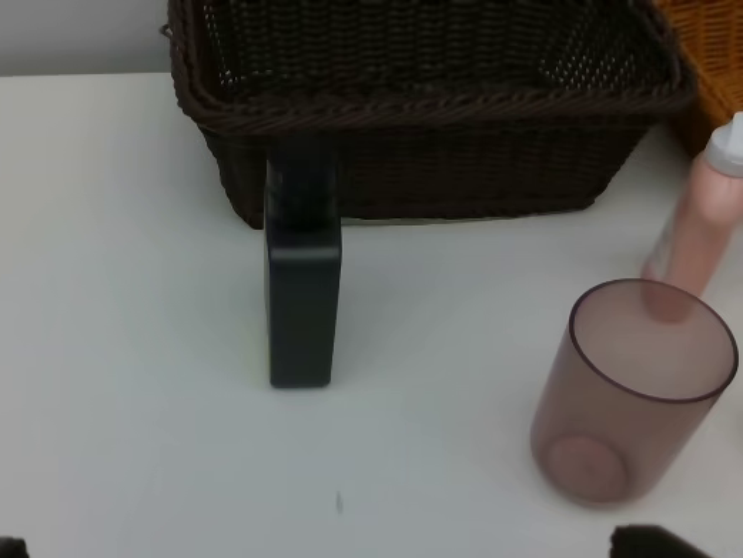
[INFO] the translucent purplish cup at x=639, y=374_width: 6.4cm
[INFO] depth of the translucent purplish cup at x=639, y=374: 40.8cm
[INFO] the translucent purplish cup at x=639, y=374 maximum length: 11.0cm
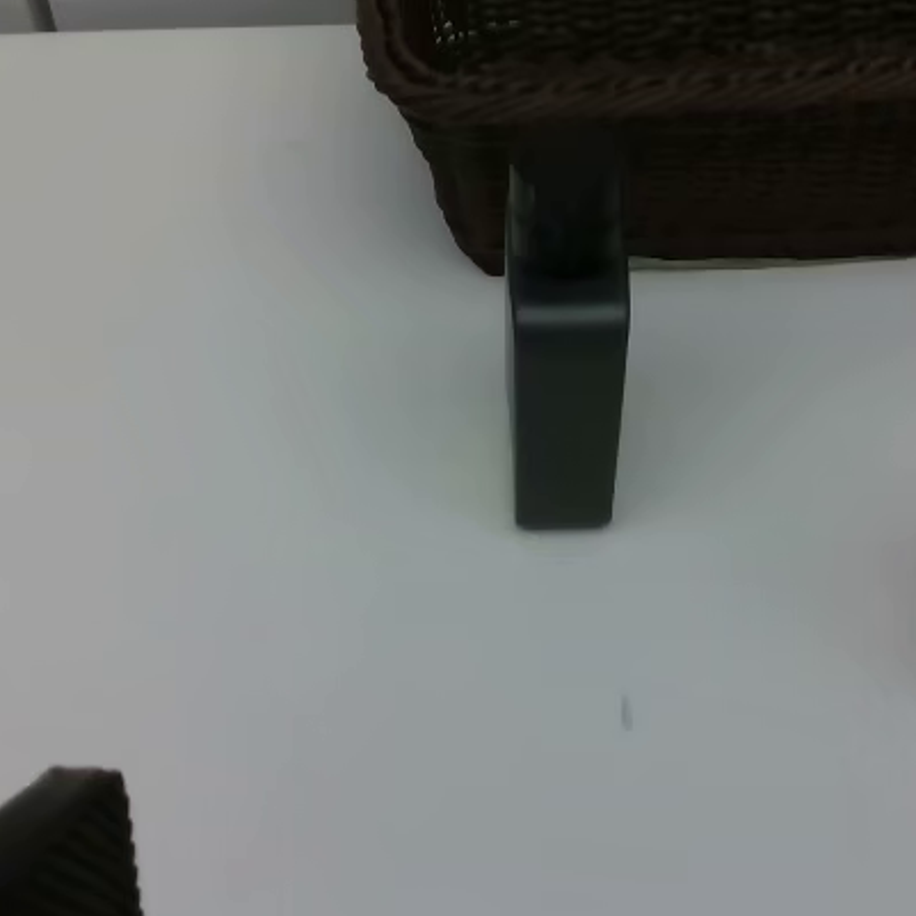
[INFO] the dark pump bottle at x=565, y=211_width: 3.4cm
[INFO] depth of the dark pump bottle at x=565, y=211: 38.2cm
